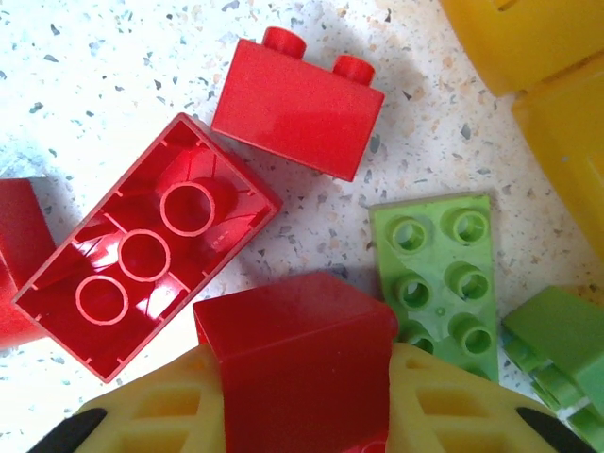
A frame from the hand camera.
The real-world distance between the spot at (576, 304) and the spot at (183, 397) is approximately 10 centimetres.
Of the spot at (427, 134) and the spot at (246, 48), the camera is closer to the spot at (246, 48).
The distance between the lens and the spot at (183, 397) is 7 centimetres.
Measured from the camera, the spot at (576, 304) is 10 centimetres away.
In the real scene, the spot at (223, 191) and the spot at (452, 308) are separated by 7 centimetres, point to point.
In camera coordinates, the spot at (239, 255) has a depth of 11 centimetres.
